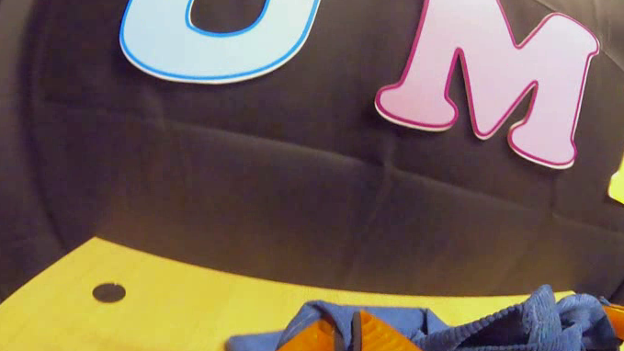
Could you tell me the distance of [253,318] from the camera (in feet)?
1.187

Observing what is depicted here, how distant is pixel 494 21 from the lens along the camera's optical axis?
0.295m

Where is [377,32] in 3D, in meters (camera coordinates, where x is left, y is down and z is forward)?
(-0.077, -0.208, 0.325)

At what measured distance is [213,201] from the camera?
409 millimetres

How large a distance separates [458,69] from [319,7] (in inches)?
7.82

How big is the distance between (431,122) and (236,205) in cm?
29.7

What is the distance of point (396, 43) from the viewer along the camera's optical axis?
32.9cm

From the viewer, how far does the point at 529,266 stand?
1.428ft

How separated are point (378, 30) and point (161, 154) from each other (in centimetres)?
34.6

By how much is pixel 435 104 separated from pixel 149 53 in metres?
0.391

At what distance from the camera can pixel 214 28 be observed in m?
0.319

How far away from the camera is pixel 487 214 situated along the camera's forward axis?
0.395 metres

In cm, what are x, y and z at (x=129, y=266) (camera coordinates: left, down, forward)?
(31.3, 16.2, 40.2)

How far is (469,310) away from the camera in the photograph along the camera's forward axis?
0.416 metres

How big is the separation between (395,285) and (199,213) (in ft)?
1.136

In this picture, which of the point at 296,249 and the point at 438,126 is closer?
the point at 438,126

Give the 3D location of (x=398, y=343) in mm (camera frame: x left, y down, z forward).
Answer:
(-32, 74, 92)

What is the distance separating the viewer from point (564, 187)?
37.0cm

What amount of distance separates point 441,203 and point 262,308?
1.038ft
